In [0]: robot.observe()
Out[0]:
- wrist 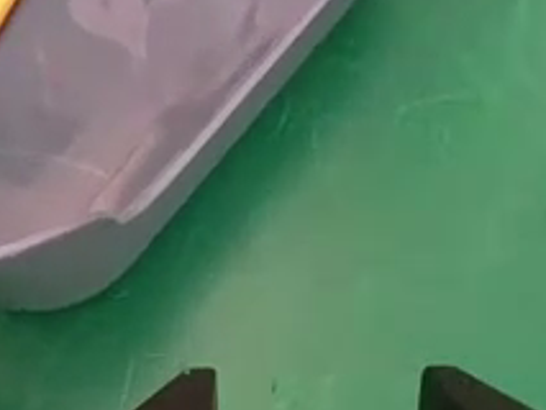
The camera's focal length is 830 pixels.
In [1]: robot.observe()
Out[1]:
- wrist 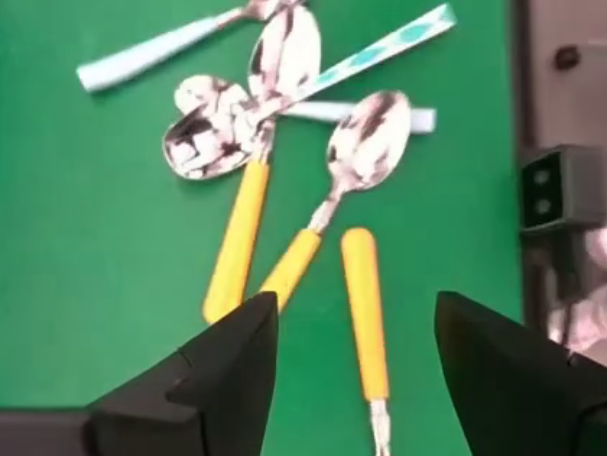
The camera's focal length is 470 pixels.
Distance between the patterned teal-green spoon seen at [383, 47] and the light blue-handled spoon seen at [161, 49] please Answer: 13.7 cm
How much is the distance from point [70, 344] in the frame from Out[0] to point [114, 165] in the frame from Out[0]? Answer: 6.8 cm
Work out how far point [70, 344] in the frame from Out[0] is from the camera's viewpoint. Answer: 28.5 cm
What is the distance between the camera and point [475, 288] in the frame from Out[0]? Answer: 30.3 cm
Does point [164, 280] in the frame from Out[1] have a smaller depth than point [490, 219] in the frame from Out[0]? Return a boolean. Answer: true
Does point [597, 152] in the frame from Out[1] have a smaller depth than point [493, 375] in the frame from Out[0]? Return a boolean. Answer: true
